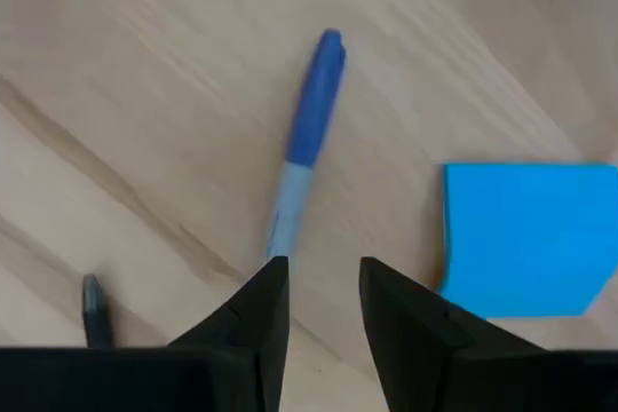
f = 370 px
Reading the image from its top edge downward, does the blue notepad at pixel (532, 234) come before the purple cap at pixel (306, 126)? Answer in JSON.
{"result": "no"}
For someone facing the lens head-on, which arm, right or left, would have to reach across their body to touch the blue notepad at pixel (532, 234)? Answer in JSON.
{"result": "right"}
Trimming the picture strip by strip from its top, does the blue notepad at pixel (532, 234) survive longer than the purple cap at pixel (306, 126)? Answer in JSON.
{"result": "yes"}
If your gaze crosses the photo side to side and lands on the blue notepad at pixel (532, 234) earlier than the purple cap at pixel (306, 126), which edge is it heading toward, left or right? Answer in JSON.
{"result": "left"}
